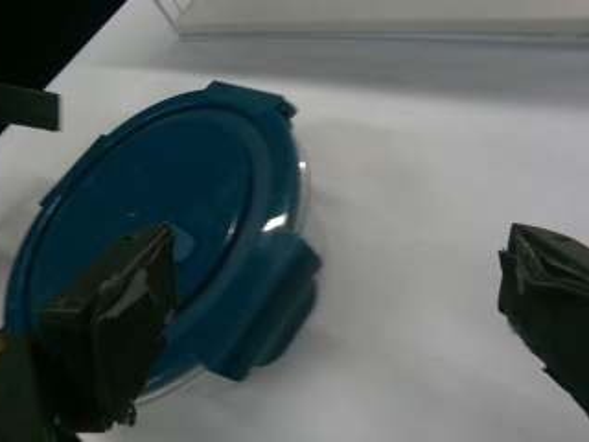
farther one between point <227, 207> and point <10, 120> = point <10, 120>
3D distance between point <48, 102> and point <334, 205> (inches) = 7
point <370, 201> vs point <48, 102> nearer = point <370, 201>
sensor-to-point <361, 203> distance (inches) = 8
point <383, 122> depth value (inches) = 9
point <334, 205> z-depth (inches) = 9
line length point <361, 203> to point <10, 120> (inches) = 9
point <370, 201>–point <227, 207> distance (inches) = 3
